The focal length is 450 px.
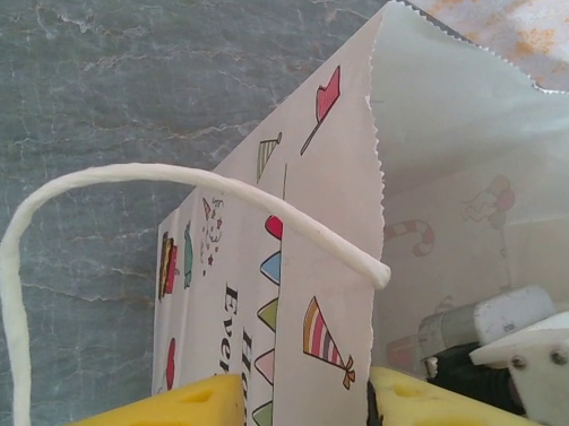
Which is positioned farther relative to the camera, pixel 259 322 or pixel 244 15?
pixel 244 15

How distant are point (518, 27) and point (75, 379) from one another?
25.20 inches

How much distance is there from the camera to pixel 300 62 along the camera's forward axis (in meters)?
0.443

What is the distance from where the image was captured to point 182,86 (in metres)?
0.376

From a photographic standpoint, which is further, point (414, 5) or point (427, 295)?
point (414, 5)

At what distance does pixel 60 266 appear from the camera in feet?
0.992

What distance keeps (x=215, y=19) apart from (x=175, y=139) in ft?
0.413

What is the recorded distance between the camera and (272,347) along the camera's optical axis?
0.374 feet

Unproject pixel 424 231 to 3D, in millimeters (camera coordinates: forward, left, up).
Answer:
(226, -72, -9)

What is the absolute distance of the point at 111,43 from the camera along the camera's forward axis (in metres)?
0.356

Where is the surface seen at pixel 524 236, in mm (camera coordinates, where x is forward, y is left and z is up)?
(188, -104, -10)

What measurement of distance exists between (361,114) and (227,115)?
0.309 m

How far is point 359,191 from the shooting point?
92mm

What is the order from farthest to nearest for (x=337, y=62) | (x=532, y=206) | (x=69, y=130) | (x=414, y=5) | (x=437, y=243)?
(x=414, y=5), (x=69, y=130), (x=437, y=243), (x=532, y=206), (x=337, y=62)

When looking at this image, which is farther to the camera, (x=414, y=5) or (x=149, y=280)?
(x=414, y=5)

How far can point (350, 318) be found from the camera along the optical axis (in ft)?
0.285

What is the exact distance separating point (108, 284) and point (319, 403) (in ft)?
0.846

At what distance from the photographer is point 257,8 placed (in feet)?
1.421

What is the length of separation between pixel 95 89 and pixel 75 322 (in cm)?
17.2

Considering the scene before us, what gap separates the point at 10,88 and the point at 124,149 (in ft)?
0.274

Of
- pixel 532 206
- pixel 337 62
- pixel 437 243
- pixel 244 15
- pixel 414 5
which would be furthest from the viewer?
pixel 414 5

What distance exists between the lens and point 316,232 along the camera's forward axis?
0.093m

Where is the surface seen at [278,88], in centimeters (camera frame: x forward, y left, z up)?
(42.3, 0.5, 11.7)
